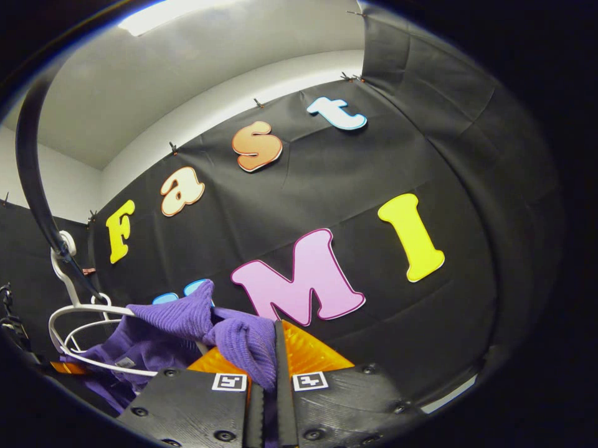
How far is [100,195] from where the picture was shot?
4.161 ft

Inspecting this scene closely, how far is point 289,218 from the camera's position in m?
0.612

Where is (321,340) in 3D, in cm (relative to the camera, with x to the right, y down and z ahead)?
(8.0, 37.3, 47.6)

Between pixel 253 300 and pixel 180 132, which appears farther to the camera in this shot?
pixel 180 132

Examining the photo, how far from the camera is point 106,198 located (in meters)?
1.223

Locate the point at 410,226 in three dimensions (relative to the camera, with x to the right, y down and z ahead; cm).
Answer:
(33.7, 0.7, 53.1)

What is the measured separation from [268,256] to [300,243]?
106mm

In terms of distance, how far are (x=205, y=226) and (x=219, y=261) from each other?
0.165 metres

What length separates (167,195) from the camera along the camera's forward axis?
0.743m

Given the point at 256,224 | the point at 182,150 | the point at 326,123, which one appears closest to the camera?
the point at 256,224

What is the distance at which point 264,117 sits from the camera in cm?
78.9

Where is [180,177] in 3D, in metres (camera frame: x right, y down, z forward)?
(-0.531, -0.252, 0.764)

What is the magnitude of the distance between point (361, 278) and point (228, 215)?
489 mm

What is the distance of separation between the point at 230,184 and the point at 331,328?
64.7cm

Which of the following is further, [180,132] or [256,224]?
[180,132]

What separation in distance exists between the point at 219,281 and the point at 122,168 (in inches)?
72.36

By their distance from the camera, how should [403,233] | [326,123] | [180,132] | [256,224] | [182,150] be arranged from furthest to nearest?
[180,132]
[182,150]
[326,123]
[256,224]
[403,233]

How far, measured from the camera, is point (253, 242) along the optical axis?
0.609 metres

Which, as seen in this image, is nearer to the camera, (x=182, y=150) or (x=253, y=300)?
(x=253, y=300)

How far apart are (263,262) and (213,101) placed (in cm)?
171.9

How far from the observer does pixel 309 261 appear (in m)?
0.552

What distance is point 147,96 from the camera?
1.095 m

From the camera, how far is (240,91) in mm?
1335
